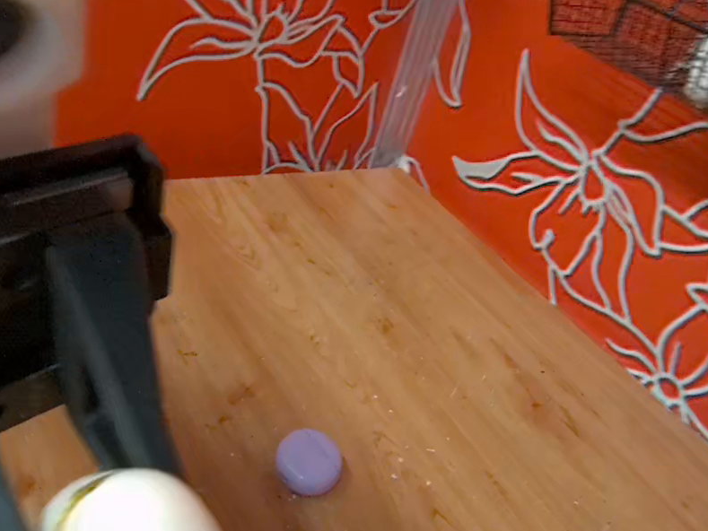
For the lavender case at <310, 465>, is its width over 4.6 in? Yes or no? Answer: no
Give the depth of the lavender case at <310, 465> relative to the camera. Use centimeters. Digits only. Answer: 43.5
